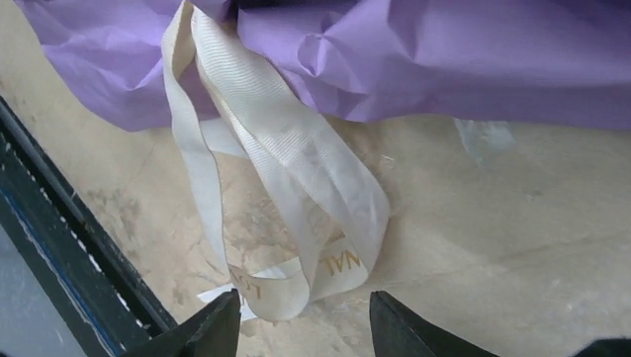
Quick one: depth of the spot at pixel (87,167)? 34.6 centimetres
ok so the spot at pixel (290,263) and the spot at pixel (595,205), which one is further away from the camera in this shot The spot at pixel (290,263)
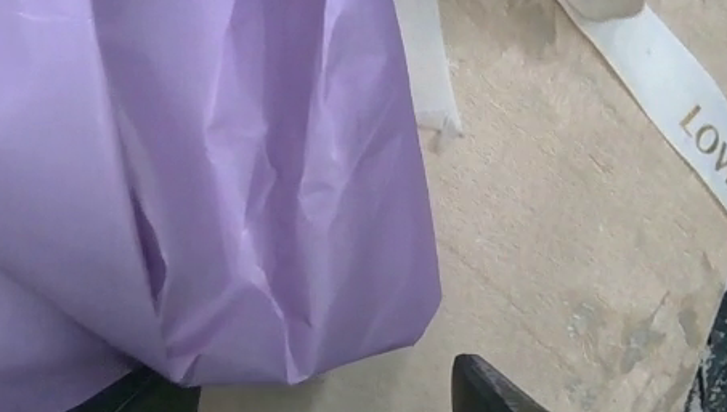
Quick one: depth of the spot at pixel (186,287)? 11.5 centimetres
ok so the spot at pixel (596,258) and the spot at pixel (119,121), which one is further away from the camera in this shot The spot at pixel (596,258)
